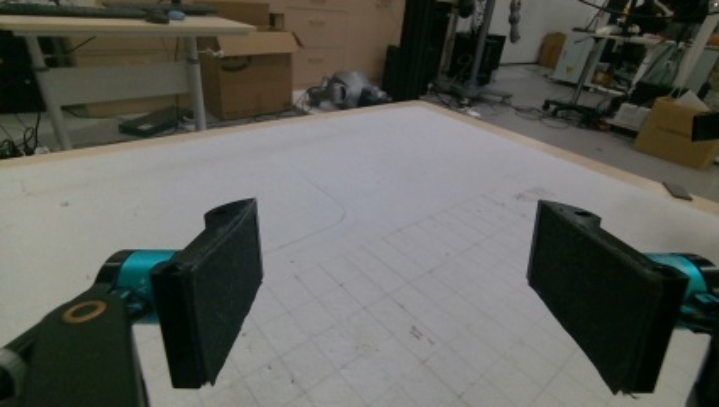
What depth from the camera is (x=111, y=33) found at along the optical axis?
1175 mm

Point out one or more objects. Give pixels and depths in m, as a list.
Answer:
- white gridded mat (399, 255): 0.274 m

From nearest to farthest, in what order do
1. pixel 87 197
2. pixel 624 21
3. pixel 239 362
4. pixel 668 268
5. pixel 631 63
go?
pixel 668 268 → pixel 239 362 → pixel 87 197 → pixel 624 21 → pixel 631 63

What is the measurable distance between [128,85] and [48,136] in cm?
56.8

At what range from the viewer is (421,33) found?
1.344m

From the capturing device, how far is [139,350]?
18.5 centimetres

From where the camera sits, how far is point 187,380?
6.8 cm

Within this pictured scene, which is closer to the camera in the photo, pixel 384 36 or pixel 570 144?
pixel 570 144

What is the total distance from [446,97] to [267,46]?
72.90 inches

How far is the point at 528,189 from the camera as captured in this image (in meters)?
0.397

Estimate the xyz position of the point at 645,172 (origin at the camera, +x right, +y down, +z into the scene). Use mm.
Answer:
(1809, -200, 2315)

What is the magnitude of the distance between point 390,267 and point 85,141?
2.219m

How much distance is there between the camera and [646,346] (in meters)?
0.063

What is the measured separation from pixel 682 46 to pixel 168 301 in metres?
4.218

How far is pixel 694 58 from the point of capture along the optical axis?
283.8 centimetres

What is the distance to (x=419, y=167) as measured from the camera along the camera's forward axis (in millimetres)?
418

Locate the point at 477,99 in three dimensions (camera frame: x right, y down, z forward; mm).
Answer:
(1124, -999, 3516)

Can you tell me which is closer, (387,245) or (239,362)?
(239,362)
